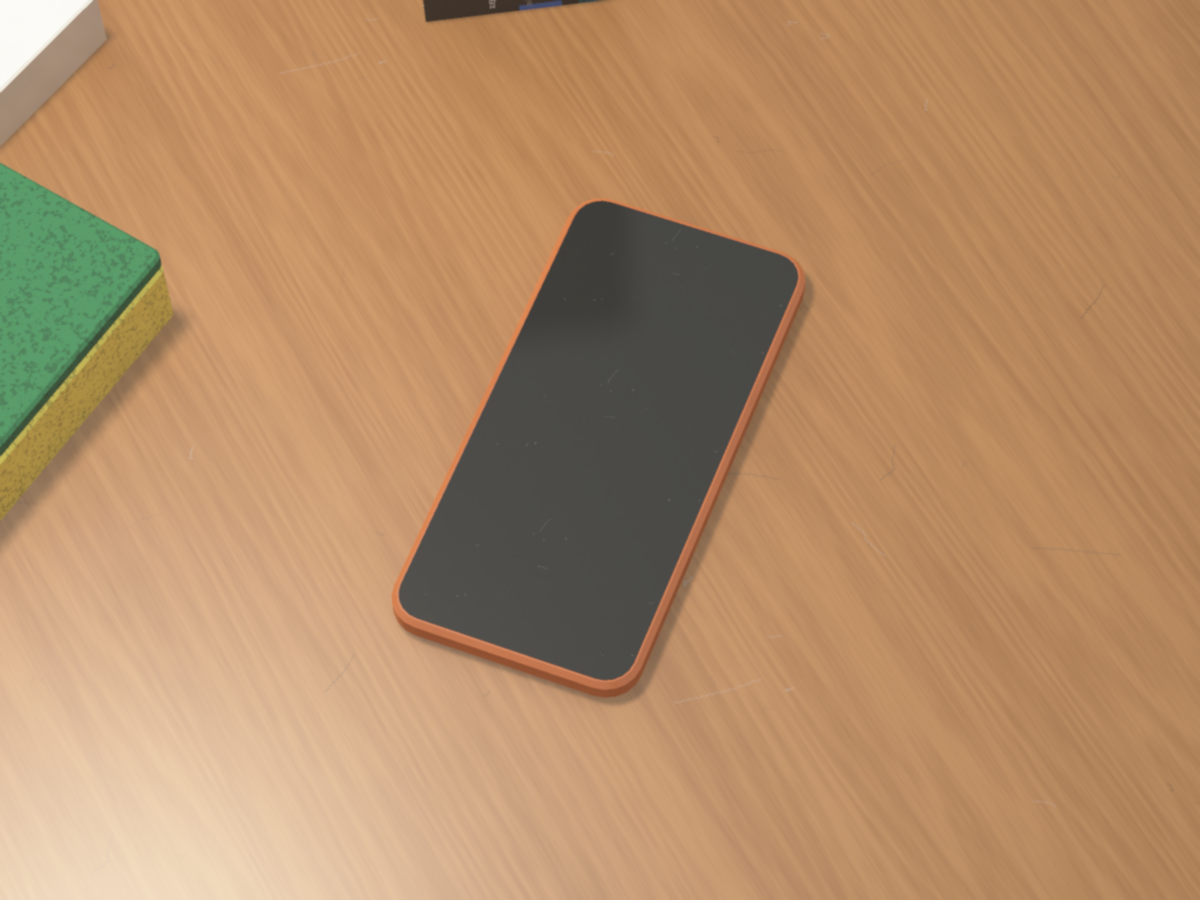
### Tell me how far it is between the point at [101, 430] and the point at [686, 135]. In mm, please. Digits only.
198

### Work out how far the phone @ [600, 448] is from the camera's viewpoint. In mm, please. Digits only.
1018

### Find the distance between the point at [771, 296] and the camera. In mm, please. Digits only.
1042

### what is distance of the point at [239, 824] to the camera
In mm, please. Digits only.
970

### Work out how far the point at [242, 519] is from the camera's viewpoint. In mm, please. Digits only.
1018

